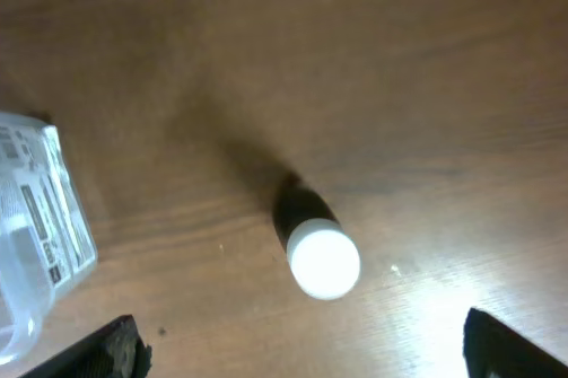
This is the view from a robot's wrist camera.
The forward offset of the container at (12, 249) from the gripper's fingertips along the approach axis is 0.073 meters.
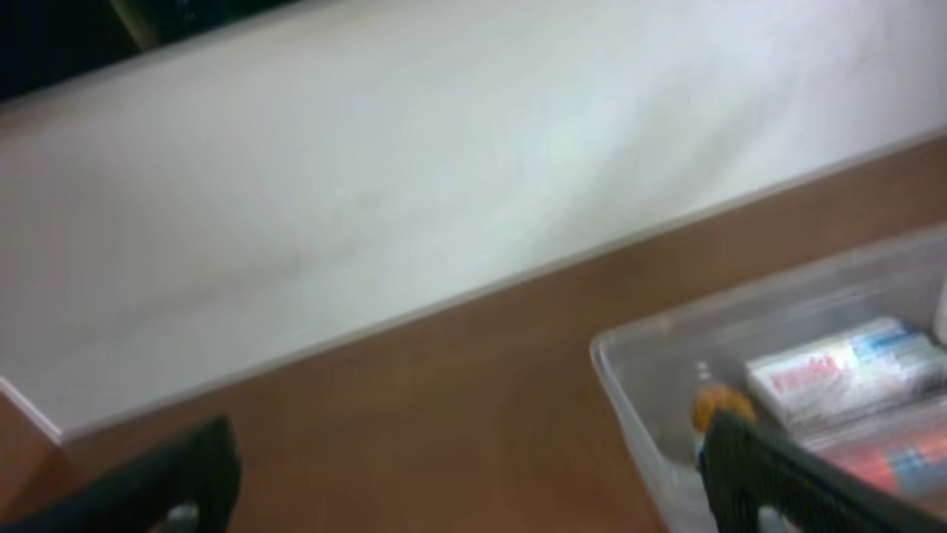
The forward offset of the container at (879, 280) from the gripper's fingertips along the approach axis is 0.259 meters.
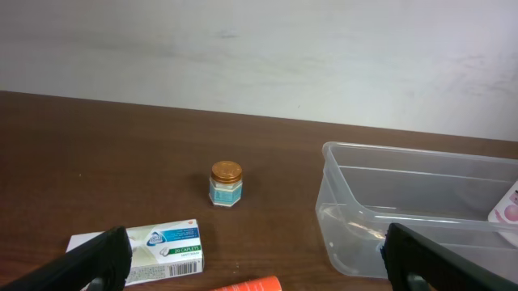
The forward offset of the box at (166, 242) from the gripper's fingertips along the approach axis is 0.121 meters.
